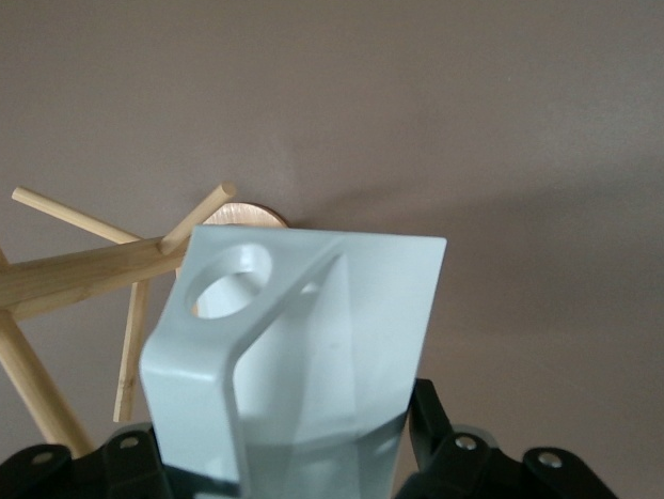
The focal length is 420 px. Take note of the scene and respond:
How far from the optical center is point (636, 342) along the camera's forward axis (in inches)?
13.89

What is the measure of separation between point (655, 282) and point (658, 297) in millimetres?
13

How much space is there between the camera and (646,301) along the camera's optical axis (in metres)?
0.347

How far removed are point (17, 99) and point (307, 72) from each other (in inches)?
12.20

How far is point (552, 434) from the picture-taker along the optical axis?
377mm

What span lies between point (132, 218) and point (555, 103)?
409 mm

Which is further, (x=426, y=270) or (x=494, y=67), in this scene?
(x=494, y=67)

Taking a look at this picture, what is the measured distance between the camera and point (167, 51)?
39.4 centimetres

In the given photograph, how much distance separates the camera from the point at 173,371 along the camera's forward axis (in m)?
0.087

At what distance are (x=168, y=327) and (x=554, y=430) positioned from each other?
15.80 inches

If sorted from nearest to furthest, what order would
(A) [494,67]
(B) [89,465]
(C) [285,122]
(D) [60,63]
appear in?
(B) [89,465], (A) [494,67], (C) [285,122], (D) [60,63]

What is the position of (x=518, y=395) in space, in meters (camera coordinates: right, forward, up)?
(0.172, 0.378, -0.135)

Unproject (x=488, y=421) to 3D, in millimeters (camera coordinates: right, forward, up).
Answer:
(148, 387, -163)

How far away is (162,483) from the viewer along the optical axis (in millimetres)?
87

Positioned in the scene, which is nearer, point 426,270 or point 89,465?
point 89,465

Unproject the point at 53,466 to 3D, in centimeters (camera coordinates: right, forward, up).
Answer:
(-6.7, 9.9, -5.2)

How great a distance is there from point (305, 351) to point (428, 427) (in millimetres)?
43

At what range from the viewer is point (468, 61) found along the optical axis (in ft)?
1.139

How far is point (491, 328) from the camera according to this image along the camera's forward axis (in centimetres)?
37.4

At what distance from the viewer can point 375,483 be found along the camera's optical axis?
0.460 feet

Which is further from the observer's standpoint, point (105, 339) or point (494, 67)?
point (105, 339)

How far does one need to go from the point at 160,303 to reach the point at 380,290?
0.363 meters

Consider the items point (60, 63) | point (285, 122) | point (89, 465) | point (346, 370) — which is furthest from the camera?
point (60, 63)
